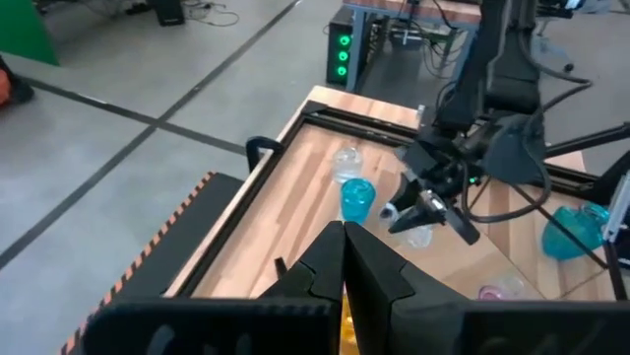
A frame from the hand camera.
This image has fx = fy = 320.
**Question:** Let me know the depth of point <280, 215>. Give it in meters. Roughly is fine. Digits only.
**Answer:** 0.7

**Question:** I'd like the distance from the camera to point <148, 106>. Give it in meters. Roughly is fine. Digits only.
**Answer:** 2.3

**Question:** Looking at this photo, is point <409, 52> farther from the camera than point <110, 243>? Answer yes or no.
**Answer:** yes

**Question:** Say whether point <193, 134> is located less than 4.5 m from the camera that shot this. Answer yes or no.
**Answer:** yes

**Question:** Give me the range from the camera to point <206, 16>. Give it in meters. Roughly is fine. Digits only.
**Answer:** 3.4

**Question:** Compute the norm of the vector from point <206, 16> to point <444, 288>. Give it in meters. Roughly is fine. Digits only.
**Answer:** 3.9

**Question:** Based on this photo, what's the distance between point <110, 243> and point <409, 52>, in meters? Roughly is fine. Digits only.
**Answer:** 2.6

